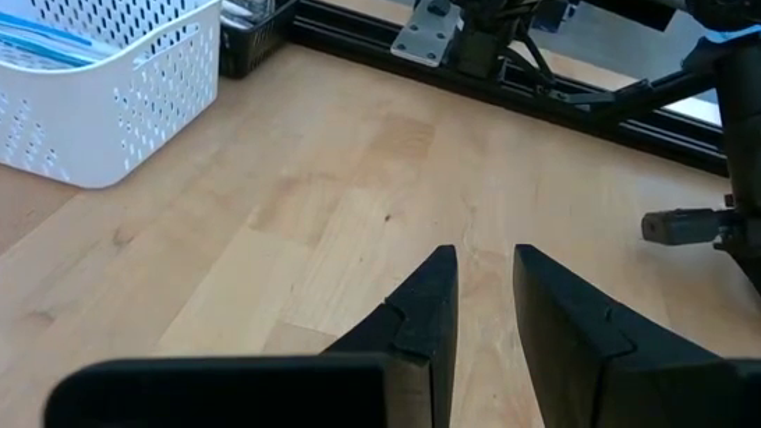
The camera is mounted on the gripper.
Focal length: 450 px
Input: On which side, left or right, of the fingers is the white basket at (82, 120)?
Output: left
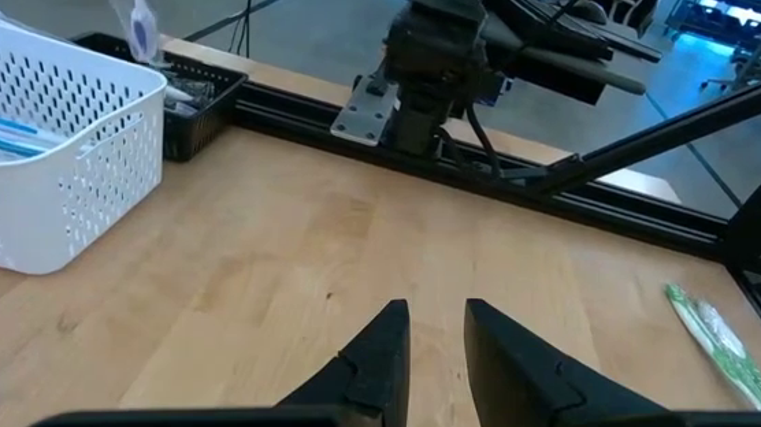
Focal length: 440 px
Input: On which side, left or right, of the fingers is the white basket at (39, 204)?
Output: left
